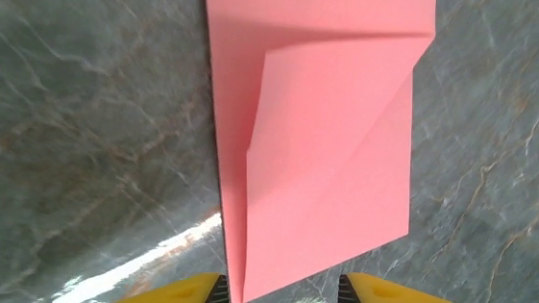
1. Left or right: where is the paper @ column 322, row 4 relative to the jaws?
right
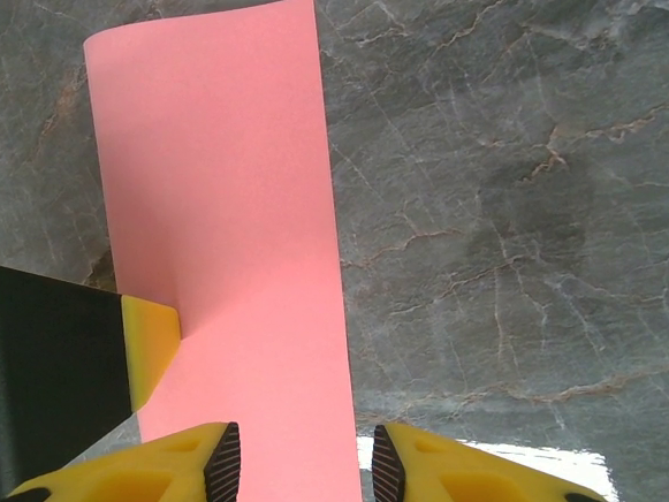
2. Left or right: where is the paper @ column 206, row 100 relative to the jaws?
left
